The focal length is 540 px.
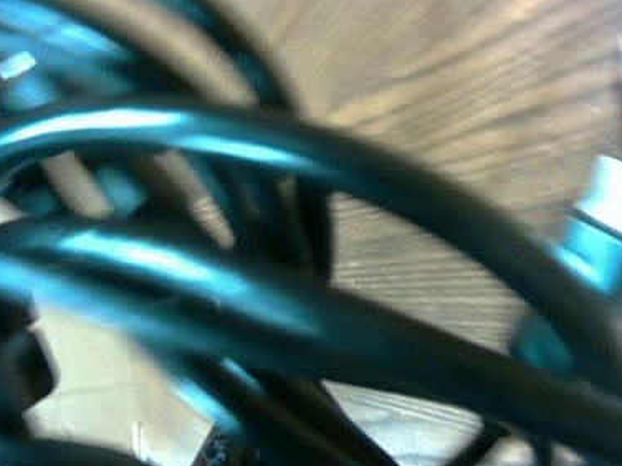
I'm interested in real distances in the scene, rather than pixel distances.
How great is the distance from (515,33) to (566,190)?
5.9cm

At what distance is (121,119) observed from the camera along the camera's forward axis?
66 millimetres

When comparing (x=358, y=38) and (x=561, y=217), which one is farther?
(x=358, y=38)

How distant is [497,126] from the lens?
20.5 centimetres

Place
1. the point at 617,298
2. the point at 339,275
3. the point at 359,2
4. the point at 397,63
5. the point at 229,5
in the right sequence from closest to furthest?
the point at 617,298 → the point at 397,63 → the point at 359,2 → the point at 339,275 → the point at 229,5

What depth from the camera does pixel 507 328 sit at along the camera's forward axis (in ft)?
0.69

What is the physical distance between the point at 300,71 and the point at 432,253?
148mm

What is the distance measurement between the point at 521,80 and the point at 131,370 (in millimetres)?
853

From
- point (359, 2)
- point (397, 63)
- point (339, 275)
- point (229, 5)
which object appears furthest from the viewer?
point (229, 5)

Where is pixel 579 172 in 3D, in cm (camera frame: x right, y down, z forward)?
(8.7, -2.0, 17.9)

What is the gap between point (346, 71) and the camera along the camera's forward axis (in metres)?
0.28

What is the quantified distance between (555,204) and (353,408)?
6.78 inches

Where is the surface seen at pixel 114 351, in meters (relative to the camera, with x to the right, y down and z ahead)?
(-0.335, 0.202, 0.898)

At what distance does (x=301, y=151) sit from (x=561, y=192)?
0.15 metres

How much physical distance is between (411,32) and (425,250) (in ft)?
0.32

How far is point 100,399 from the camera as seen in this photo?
2.851 feet

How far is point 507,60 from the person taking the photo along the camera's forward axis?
19.9 centimetres

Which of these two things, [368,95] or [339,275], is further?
[339,275]

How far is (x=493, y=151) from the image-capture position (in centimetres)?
20.8

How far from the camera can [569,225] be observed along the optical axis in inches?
7.15

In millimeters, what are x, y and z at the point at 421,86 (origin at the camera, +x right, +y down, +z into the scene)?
(48, -64, 238)

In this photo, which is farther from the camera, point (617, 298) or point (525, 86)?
point (525, 86)

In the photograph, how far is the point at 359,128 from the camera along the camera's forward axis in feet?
0.92
